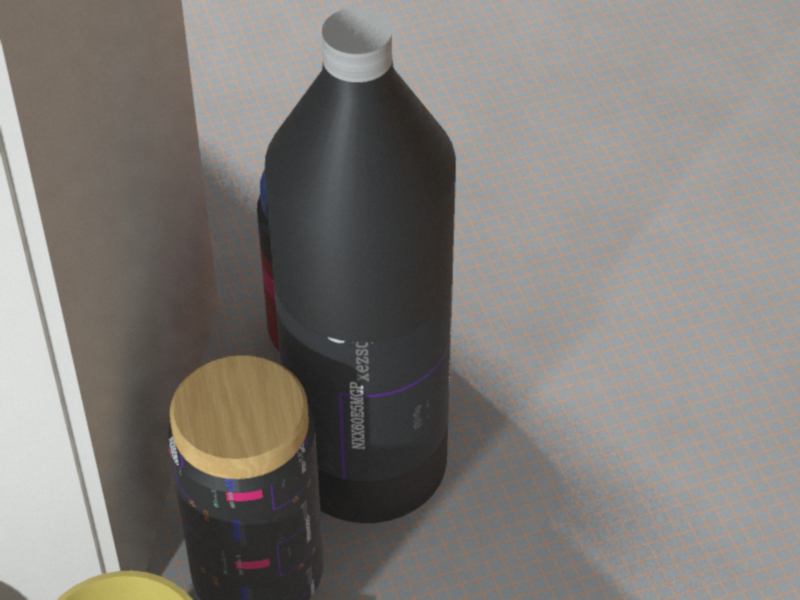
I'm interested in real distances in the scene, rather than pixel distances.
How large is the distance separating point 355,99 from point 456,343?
1.006 ft

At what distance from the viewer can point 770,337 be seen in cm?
105.2

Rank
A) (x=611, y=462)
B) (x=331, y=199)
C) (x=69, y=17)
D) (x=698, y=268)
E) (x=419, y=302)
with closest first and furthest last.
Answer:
(x=69, y=17) < (x=331, y=199) < (x=419, y=302) < (x=611, y=462) < (x=698, y=268)

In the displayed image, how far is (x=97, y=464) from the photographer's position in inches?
32.42

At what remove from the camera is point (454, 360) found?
3.416ft

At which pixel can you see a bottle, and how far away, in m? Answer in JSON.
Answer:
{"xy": [366, 272], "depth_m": 0.812}

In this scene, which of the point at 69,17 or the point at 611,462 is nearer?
the point at 69,17

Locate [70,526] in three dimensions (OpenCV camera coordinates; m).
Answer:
(-0.158, 0.109, 0.859)

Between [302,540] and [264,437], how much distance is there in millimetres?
82

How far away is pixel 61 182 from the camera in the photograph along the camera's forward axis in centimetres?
71.9

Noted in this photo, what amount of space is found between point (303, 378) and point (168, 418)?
0.359ft

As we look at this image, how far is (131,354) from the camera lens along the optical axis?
0.866m

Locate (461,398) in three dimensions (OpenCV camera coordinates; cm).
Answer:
(3.5, 5.6, 102.3)

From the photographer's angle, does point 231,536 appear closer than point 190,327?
Yes

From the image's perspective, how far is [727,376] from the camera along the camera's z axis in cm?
103.3

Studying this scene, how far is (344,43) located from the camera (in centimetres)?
75.5

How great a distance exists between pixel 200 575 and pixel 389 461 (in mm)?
113

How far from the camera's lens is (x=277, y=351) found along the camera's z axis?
1046 mm
